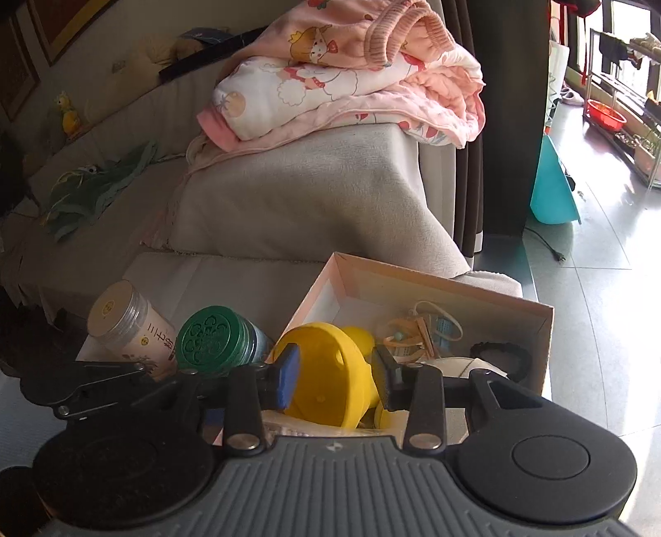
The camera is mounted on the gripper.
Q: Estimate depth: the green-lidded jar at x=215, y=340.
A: 0.221m
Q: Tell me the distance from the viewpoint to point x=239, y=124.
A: 0.251m
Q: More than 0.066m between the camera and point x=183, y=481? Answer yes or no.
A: no
